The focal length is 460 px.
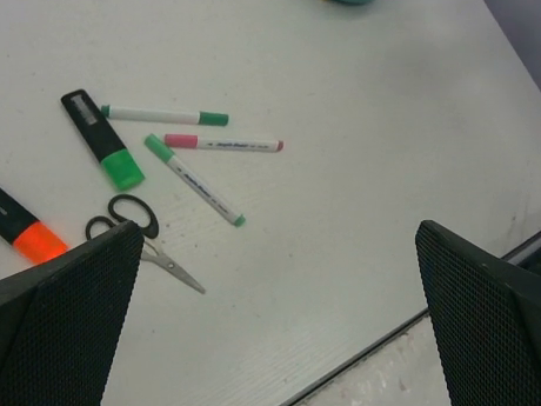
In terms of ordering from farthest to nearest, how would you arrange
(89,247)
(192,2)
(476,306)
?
(192,2)
(89,247)
(476,306)

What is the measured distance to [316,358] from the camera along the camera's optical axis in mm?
435

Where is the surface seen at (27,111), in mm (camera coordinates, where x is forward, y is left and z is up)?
(417, 217, 82)

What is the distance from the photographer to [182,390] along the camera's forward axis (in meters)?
0.389

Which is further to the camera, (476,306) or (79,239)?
(79,239)

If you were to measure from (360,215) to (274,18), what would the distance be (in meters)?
0.261

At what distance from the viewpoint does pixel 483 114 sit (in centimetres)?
62.0

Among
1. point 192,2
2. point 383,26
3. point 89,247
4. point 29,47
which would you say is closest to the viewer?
point 89,247

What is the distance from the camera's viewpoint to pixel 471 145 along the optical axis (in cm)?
59.2

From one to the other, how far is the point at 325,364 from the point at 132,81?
0.332 m

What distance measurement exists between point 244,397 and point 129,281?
0.295m

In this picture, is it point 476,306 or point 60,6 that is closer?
point 476,306

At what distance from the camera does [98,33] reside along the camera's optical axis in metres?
0.463

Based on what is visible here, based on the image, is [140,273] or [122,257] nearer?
[122,257]

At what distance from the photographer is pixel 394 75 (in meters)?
0.585

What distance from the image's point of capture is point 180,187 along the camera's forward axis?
44.2cm

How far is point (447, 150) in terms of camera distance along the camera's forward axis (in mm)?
575

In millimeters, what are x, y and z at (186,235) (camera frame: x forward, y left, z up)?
(430, 77, -30)

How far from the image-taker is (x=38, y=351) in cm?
9.5

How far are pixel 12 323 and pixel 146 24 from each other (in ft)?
1.507

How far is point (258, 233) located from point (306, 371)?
0.442 feet

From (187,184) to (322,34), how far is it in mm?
271

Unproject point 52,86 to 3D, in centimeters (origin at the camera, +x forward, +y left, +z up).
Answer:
(43.1, 20.3, 10.9)
